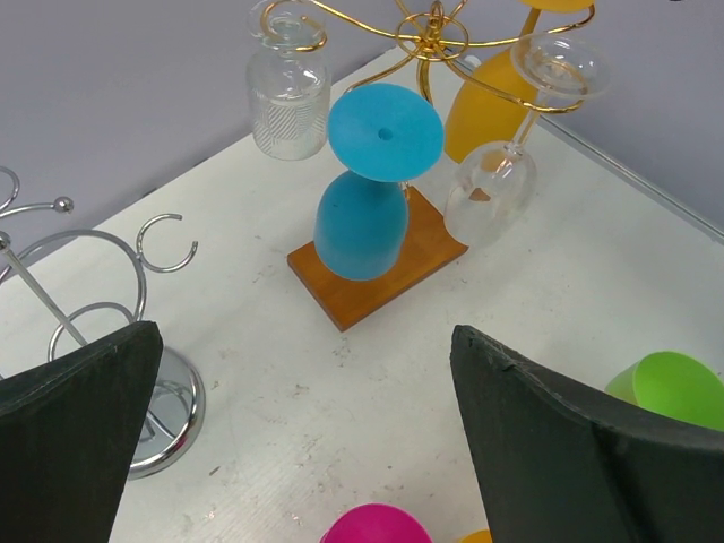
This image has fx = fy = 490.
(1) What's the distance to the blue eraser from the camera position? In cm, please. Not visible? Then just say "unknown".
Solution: unknown
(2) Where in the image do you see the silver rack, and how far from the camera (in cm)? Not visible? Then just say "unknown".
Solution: (x=60, y=284), 57.9 centimetres
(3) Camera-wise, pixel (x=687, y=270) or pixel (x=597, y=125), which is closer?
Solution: pixel (x=687, y=270)
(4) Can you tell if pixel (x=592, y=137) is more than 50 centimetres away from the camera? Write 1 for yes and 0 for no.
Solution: 1
